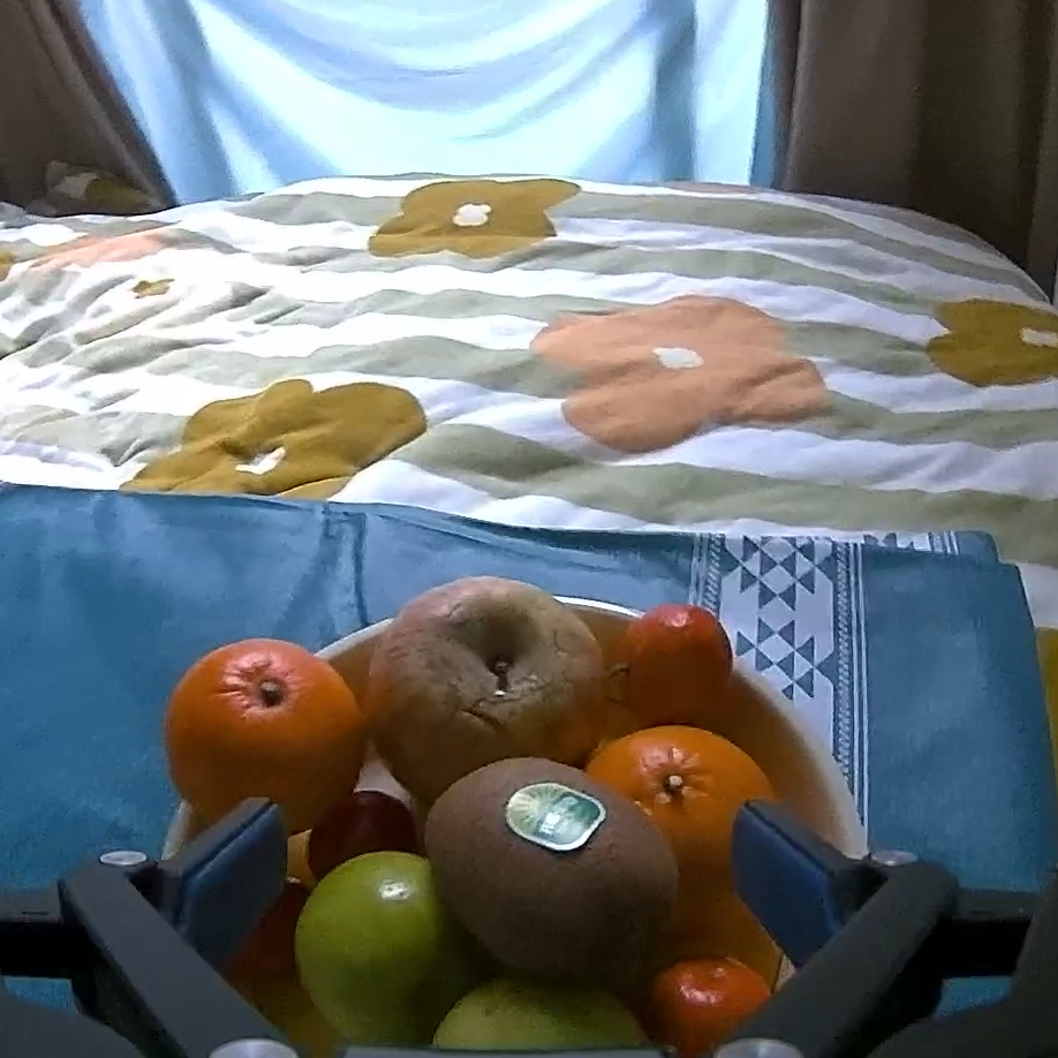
How wide should I open the fingers to get around the kiwi at (546,864)?
~2.4 in
For the kiwi at (546,864) and the white bowl at (817,760), whose distance to the camera is larger?
the white bowl
